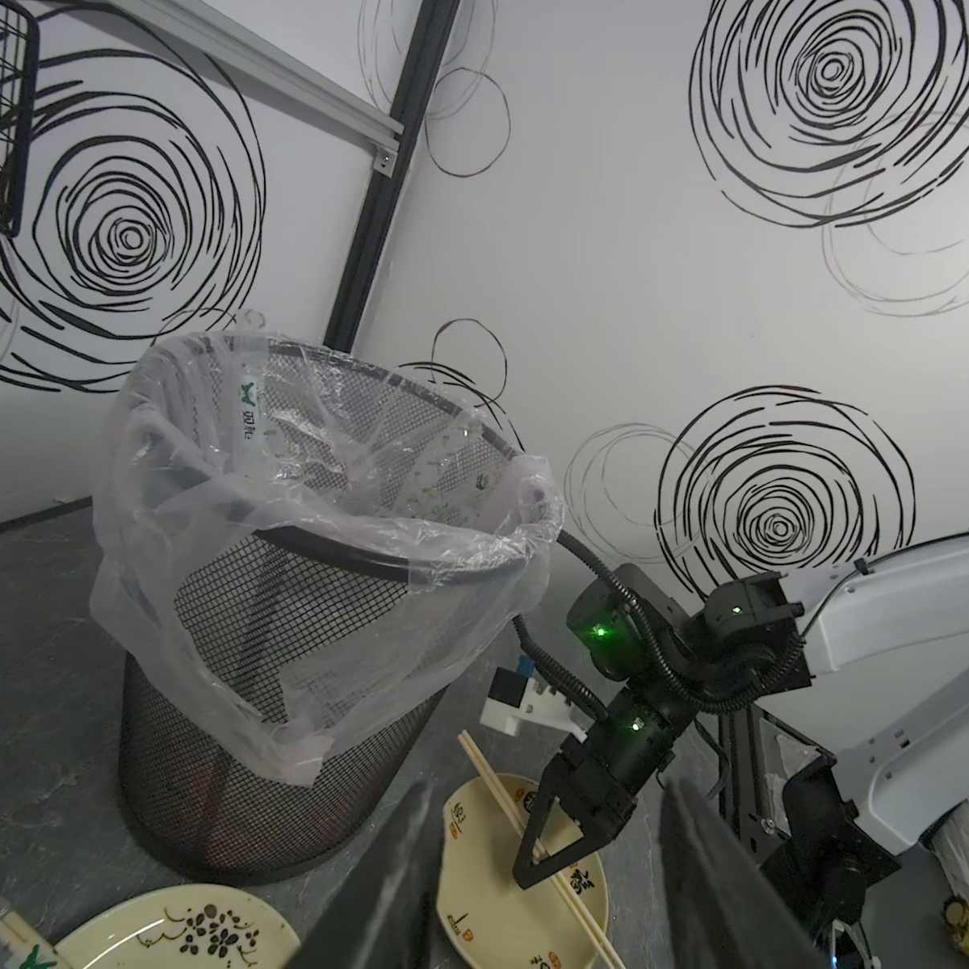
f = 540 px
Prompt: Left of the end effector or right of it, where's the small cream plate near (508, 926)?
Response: Left.

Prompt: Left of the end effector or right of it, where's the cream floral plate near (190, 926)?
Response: Left.

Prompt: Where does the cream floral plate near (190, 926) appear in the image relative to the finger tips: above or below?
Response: Below.

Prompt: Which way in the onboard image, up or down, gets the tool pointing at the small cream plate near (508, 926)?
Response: Down.

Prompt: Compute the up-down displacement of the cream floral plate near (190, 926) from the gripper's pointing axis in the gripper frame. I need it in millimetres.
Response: 268 mm down.

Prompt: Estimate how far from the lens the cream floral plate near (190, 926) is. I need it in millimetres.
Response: Around 316 mm.

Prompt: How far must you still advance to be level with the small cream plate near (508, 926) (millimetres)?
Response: Around 157 mm.

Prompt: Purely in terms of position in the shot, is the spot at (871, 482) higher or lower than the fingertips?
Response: Higher.

